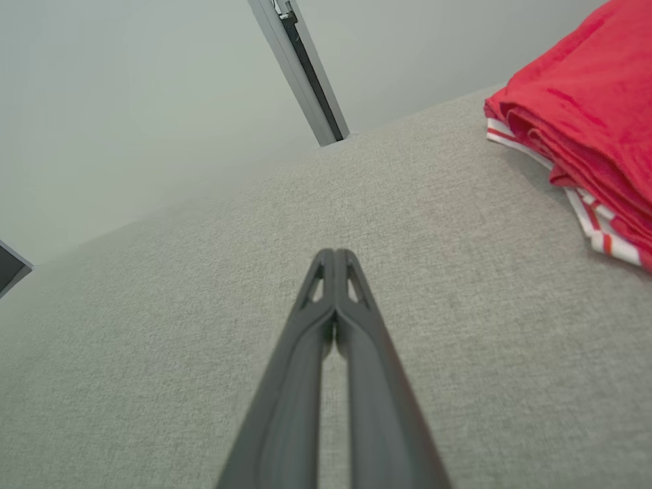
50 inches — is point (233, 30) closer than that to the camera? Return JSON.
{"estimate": true}
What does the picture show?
A grey two-fingered gripper points over a grey fabric-like surface, with folded red and striped cloth at the upper right.
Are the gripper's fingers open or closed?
Closed, tips together
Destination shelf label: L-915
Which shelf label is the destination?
The destination shelf label is L-915.
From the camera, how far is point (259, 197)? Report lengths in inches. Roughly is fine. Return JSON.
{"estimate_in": 14}
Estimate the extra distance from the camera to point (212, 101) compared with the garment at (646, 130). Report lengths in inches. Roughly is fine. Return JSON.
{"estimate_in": 20}
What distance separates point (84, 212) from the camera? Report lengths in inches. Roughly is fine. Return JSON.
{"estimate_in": 34}
